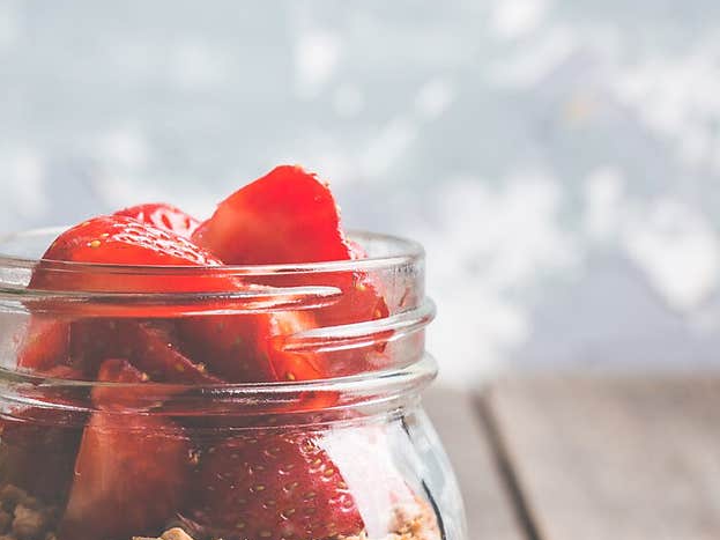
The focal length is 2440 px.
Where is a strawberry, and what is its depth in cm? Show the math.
Pixel: (184, 330)
Opposite edges: (56, 239), (271, 371)
Span in the image = sqrt((271 - 56)^2 + (371 - 239)^2) = 252 px
True span ≈ 3.6 cm
Depth = focal length * true span / span in the image = 2440 * 3.6 / 252 = 34.9 cm
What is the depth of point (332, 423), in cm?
36.0
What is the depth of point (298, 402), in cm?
35.3
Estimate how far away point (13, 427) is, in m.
0.365
